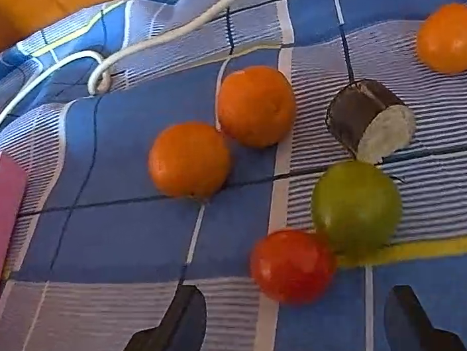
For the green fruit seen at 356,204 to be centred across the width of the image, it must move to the left.
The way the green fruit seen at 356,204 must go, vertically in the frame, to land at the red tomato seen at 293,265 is down.
